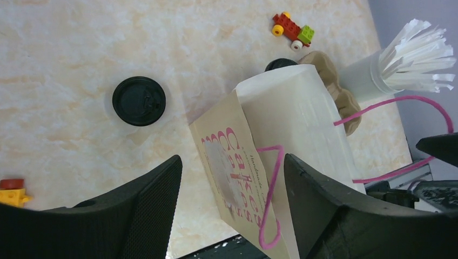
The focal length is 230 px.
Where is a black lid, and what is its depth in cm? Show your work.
Location: (139, 95)
Endpoints: (112, 101), (165, 101)
Span in the image = 165 - 112 = 53 px
Actual span ≈ 9.2 cm
Depth = focal length * actual span / span in the image = 230 * 9.2 / 53 = 39.9 cm
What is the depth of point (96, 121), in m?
0.42
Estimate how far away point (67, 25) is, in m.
0.43
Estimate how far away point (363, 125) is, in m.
0.68
